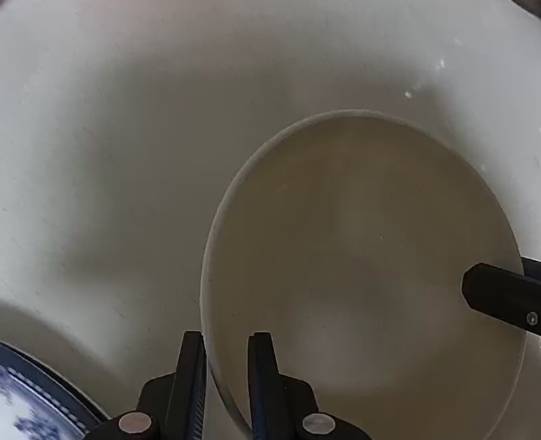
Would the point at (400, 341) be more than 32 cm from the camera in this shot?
No.

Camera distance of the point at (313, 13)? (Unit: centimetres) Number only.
27.5

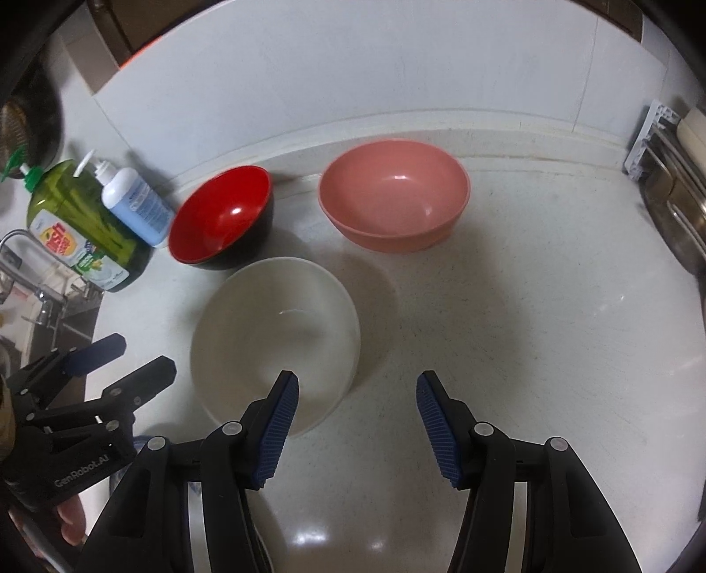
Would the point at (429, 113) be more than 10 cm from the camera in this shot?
Yes.

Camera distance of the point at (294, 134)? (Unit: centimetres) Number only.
25.7

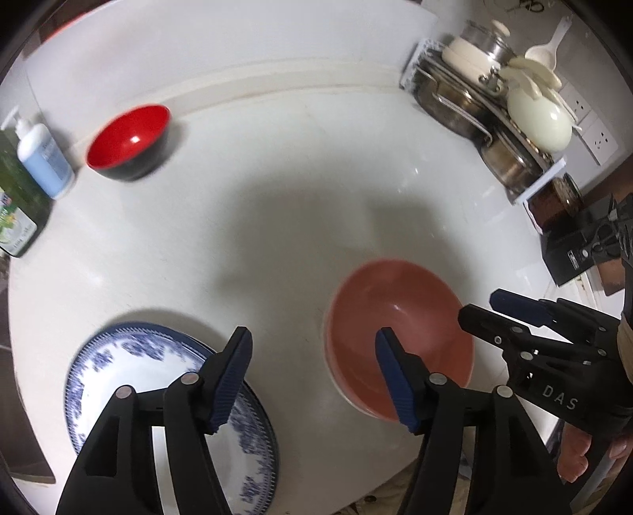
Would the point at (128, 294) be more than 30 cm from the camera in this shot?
No.

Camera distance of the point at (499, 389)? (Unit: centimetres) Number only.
6.1

